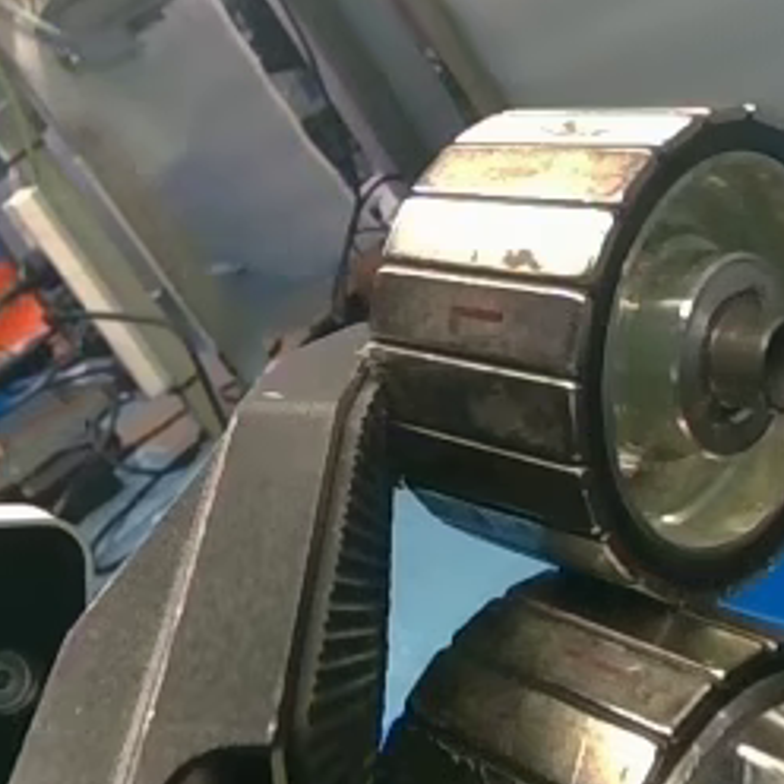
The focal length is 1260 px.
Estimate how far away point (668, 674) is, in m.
0.086
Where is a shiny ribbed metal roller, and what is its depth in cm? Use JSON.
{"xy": [611, 305], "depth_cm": 8.4}
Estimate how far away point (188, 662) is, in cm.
6.3
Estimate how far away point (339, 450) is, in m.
0.080
